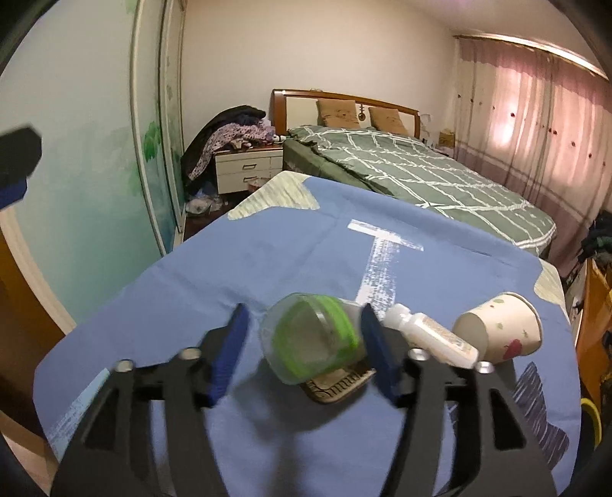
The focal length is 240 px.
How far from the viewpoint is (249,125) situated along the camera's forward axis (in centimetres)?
171.6

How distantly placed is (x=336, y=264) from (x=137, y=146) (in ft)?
2.735

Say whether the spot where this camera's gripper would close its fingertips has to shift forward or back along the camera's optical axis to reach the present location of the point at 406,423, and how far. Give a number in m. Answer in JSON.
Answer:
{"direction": "back", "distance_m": 0.083}

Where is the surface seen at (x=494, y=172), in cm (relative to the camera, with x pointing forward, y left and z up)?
(211.2, -241.8, 98.8)

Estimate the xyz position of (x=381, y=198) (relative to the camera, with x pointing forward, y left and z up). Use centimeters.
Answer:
(38.9, -13.8, 9.1)

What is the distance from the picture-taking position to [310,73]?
73.22 inches

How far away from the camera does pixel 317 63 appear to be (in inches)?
71.21

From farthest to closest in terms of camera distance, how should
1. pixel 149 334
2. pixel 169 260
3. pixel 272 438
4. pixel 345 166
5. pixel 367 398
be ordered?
pixel 345 166
pixel 169 260
pixel 149 334
pixel 367 398
pixel 272 438

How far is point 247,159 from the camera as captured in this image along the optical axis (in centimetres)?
178.8

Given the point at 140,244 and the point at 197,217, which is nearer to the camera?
the point at 140,244

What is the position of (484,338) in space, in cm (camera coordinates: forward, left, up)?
(13.5, -14.4, -7.0)

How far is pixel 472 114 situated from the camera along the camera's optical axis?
84.21 inches

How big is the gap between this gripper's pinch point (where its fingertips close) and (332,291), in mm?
112

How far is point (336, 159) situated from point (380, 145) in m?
0.846

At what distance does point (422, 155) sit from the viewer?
6.320ft

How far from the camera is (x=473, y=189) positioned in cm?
128.5

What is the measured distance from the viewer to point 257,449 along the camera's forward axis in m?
0.113

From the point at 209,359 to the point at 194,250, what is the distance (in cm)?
23.8

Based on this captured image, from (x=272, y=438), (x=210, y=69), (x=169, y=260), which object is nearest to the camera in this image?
(x=272, y=438)

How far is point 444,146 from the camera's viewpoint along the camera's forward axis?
273.4 centimetres

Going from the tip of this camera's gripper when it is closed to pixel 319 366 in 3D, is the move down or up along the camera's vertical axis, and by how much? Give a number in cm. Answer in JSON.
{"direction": "down", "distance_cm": 2.4}

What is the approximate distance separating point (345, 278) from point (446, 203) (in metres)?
0.972

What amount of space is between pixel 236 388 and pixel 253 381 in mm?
15

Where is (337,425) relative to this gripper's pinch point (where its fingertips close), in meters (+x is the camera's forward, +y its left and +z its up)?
(0.001, -0.023, -0.087)

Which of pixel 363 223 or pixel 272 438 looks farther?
pixel 363 223

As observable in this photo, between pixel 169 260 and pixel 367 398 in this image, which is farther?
pixel 169 260

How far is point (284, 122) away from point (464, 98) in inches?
101.49
